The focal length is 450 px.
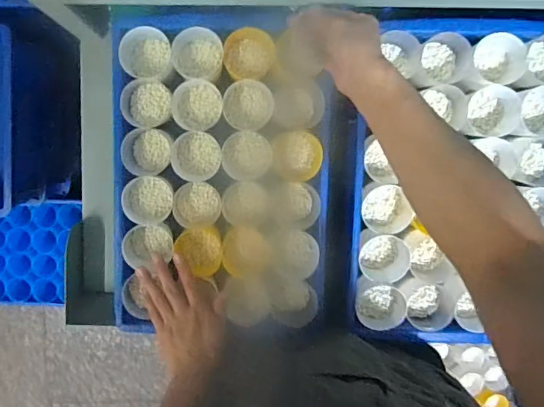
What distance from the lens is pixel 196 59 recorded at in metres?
0.57

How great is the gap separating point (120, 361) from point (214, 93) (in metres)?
1.03

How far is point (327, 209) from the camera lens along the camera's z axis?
1.944 ft

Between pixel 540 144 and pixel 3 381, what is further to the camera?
pixel 3 381

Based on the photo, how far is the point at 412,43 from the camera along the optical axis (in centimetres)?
57.2

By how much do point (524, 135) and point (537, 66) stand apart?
0.10m

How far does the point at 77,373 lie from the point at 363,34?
1.29m

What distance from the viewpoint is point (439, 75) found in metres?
0.62

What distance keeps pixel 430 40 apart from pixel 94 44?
1.524ft

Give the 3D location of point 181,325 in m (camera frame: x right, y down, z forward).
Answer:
(-0.114, 0.152, 0.560)

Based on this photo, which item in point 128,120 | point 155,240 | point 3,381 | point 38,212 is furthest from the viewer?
point 3,381

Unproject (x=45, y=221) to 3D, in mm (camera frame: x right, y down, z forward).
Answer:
(-555, 45, 1050)

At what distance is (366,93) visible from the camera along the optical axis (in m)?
0.46

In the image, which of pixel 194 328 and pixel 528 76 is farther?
pixel 528 76

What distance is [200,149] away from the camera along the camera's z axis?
58.9cm

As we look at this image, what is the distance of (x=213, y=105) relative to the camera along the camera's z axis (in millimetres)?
580

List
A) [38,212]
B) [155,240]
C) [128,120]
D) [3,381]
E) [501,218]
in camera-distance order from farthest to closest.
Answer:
[3,381] → [38,212] → [155,240] → [128,120] → [501,218]

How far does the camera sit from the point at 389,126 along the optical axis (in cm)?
44.6

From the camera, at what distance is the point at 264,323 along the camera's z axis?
581 millimetres

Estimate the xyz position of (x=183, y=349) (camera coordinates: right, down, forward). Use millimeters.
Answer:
(-111, 180, 555)

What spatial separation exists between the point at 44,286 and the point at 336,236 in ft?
2.72

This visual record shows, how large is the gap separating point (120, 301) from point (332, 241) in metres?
0.28
